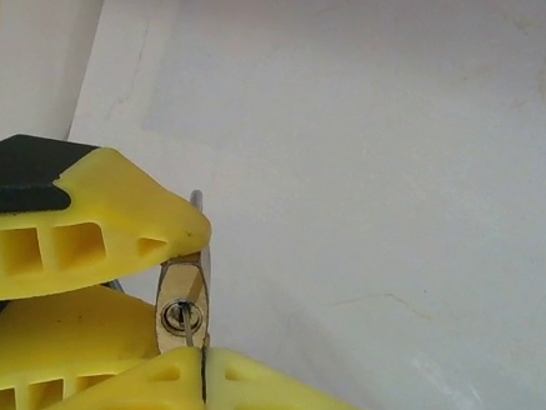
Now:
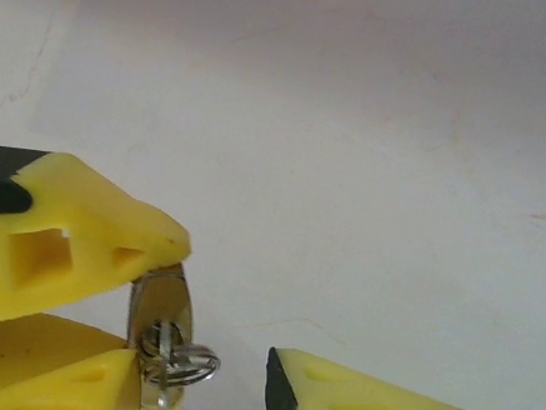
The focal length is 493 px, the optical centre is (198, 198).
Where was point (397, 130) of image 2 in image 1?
[478, 89]
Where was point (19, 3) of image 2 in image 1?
[121, 12]
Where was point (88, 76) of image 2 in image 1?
[181, 73]
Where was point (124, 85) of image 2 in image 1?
[212, 77]
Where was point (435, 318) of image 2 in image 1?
[525, 288]
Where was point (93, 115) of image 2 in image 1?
[186, 109]
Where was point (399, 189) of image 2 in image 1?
[481, 152]
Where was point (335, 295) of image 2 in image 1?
[417, 269]
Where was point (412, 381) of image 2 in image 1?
[502, 357]
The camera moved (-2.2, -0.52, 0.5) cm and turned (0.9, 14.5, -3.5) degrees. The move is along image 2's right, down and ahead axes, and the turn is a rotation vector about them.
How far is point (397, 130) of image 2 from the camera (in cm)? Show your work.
In image 1: (478, 89)
Lens distortion: small
Corrected for the turn = (478, 89) rotated by (-0.9, -14.5, 3.5) degrees = (336, 120)
Parallax in x = 336 - 397 = -61 px
Pixels from centre = 336 - 198 = 138 px
Depth = (focal length · move right - pixels from centre · move ahead) / parallax = (493 · (-2.2) - 138 · 0.5) / (-61) = (-1084.6 - 69) / (-61) = -1153.6 / (-61) = 18.9 cm
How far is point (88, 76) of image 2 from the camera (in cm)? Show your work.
In image 1: (181, 73)
Lens distortion: small
Corrected for the turn = (181, 73) rotated by (-0.9, -14.5, 3.5) degrees = (61, 72)
Parallax in x = 61 - 88 = -27 px
Pixels from centre = 61 - 198 = -137 px
Depth = (focal length · move right - pixels from centre · move ahead) / parallax = (493 · (-2.2) - (-137) · 0.5) / (-27) = (-1084.6 - (-68.5)) / (-27) = -1016.1 / (-27) = 37.6 cm
